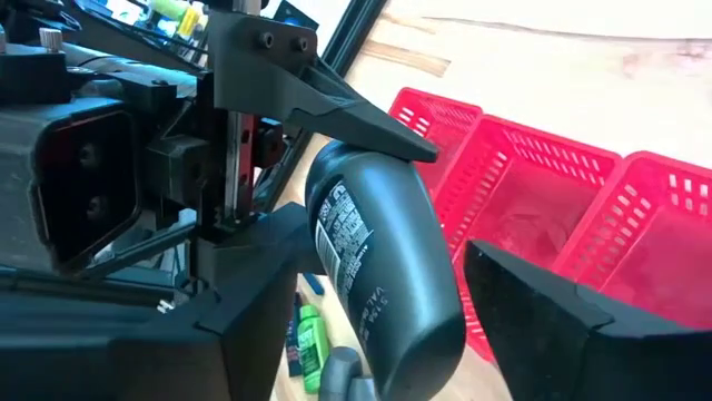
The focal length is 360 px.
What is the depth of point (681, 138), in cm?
23.8
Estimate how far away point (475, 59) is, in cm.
39.1
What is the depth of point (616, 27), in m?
0.289
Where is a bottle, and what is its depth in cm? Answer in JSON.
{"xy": [382, 246], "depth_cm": 9.5}
